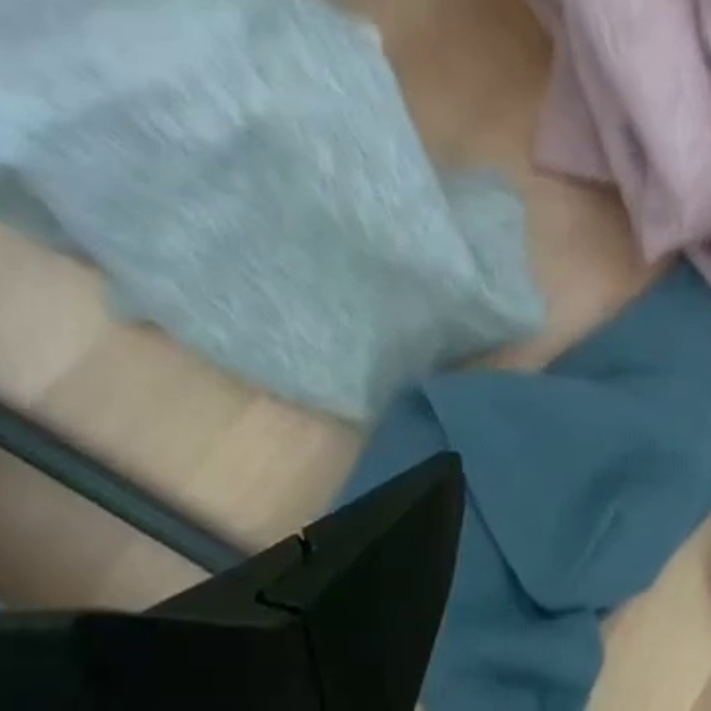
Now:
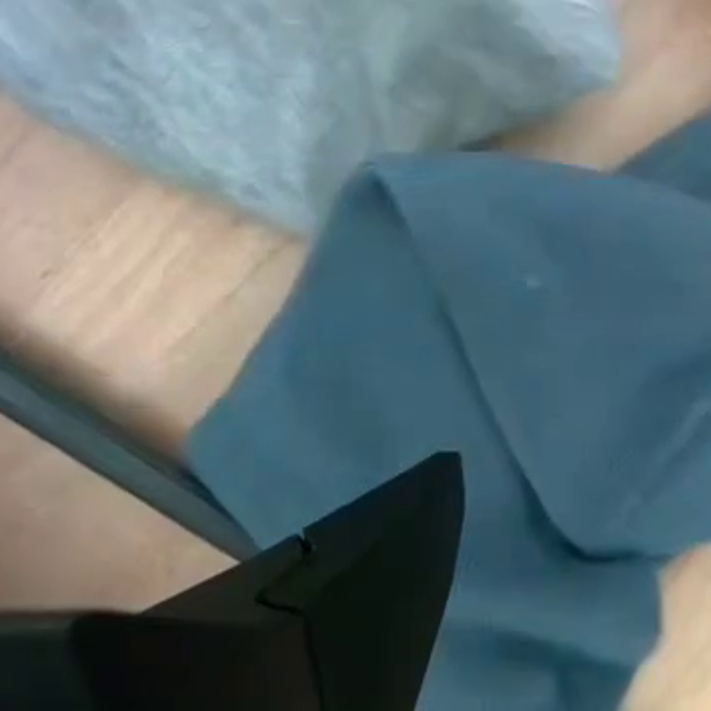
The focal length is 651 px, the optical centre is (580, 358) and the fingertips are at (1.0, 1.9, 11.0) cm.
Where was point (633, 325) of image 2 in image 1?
[562, 463]
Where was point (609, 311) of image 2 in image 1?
[546, 457]
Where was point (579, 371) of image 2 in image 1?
[533, 493]
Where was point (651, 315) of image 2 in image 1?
[572, 457]
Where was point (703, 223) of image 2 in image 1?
[604, 396]
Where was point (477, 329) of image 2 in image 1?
[469, 473]
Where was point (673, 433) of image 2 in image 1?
[598, 526]
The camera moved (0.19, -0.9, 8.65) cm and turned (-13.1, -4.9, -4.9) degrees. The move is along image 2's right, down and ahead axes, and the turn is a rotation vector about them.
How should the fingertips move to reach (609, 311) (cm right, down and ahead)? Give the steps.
In image 1: (546, 457)
Lens distortion: small
With the camera's turn undone = (546, 457) rotated by (13.1, 4.9, 4.9) degrees = (600, 307)
Shift in x = 600 - 609 = -9 px, too small to triangulate
Depth ≈ 13.0 cm
Right of the camera = (x - centre x) * depth / focal length = (609 - 580) * 13.0 / 651 = 0.6 cm
Down from the camera = (y - centre y) * depth / focal length = (311 - 358) * 13.0 / 651 = -0.9 cm
Offset = (right, down, depth) - fingertips = (0.6, -0.9, 13.0) - (1.0, 1.9, 11.0) = (-0.4, -2.8, 2.0) cm
If I closed now, would that point be between the fingertips? no
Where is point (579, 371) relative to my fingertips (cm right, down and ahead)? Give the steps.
In image 1: (533, 493)
Lens distortion: small
With the camera's turn undone = (533, 493) rotated by (13.1, 4.9, 4.9) degrees = (585, 340)
Shift in y = 340 - 371 = -31 px
Pixels from centre = 340 - 358 = -18 px
Depth = (focal length * move down - pixels from centre * move ahead) / shift = (651 * (-0.9) - (-18) * 8.65) / (-31) = (-585.9 - (-155.7)) / (-31) = -430.2 / (-31) = 13.9 cm
Right of the camera = (x - centre x) * depth / focal length = (579 - 580) * 13.9 / 651 = 0.0 cm
Down from the camera = (y - centre y) * depth / focal length = (371 - 358) * 13.9 / 651 = 0.3 cm
Offset = (right, down, depth) - fingertips = (0.0, 0.3, 13.9) - (1.0, 1.9, 11.0) = (-1.0, -1.6, 2.9) cm
If I closed now, would that point be between the fingertips? no
